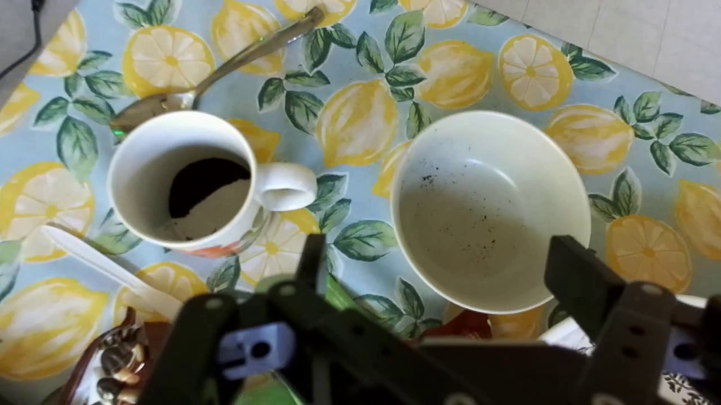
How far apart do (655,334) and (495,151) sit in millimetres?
258

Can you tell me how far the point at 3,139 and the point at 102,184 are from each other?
0.288 ft

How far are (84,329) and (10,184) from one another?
0.13 meters

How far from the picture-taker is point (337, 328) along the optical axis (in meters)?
0.09

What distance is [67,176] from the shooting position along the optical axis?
0.33 m

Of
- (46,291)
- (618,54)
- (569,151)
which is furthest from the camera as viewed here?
(618,54)

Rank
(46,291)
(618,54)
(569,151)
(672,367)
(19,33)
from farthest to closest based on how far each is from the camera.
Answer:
1. (618,54)
2. (19,33)
3. (569,151)
4. (46,291)
5. (672,367)

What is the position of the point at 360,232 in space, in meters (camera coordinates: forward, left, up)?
(0.343, 0.001, -0.024)

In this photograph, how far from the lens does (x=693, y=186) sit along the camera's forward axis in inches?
15.01

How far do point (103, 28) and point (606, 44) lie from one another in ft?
4.88

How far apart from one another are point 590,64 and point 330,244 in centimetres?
30.8

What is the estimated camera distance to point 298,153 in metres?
0.35

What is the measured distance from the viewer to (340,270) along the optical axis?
1.088ft

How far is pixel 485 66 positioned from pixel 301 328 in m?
0.36

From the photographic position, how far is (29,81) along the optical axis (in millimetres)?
341

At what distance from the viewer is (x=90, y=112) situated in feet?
1.11

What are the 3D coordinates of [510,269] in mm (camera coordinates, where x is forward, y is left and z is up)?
(324, -116, -52)

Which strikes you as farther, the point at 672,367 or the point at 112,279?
the point at 112,279

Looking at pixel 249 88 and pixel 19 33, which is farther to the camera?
pixel 19 33

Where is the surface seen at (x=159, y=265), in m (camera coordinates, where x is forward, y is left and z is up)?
(0.321, 0.157, -0.049)

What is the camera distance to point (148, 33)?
36.2 centimetres

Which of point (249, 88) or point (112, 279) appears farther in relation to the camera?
point (249, 88)

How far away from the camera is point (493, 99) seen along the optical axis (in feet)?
1.26
